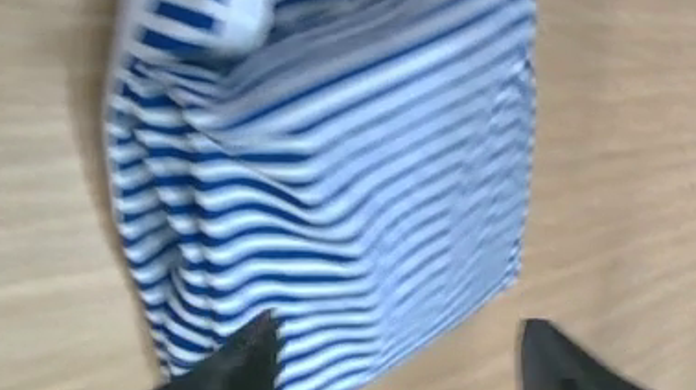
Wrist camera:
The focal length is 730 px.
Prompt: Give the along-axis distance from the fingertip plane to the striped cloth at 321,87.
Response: About 101 millimetres.

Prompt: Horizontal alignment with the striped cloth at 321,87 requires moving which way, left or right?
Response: I'd say left.

